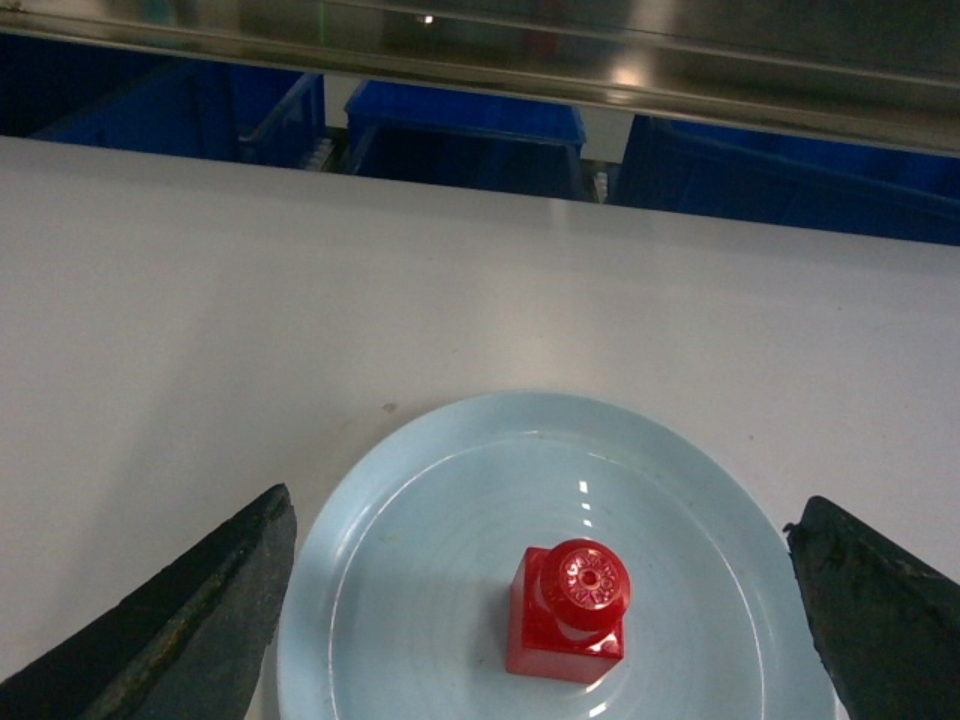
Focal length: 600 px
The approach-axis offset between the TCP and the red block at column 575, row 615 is 32mm.
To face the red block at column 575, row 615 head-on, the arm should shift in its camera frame down.
